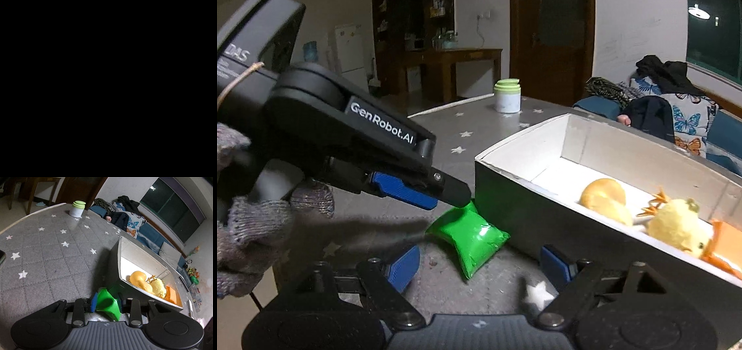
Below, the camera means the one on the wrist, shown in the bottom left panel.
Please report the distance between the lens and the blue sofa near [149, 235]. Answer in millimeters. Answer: 1794 millimeters.
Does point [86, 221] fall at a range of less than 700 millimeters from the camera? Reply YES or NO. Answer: YES.
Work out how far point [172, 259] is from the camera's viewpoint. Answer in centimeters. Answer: 184.0 centimeters.
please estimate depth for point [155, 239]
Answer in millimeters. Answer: 1829 millimeters.
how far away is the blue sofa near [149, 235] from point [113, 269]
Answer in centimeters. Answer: 192.2 centimeters.
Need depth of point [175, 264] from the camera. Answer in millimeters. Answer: 1856 millimeters.
